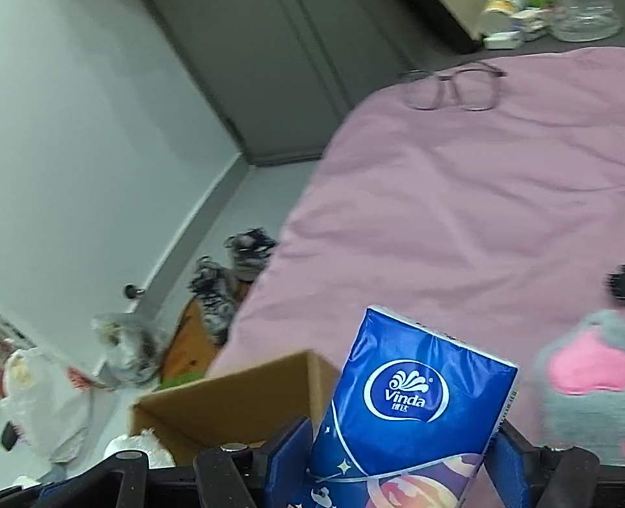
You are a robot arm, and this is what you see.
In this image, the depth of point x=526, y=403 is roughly 275 mm.
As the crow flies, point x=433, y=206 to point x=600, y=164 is 161 mm.
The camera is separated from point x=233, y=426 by 334 mm.
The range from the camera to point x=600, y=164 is 370 mm.
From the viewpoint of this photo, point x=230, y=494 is 75 mm away.
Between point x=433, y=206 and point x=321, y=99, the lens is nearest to point x=433, y=206.
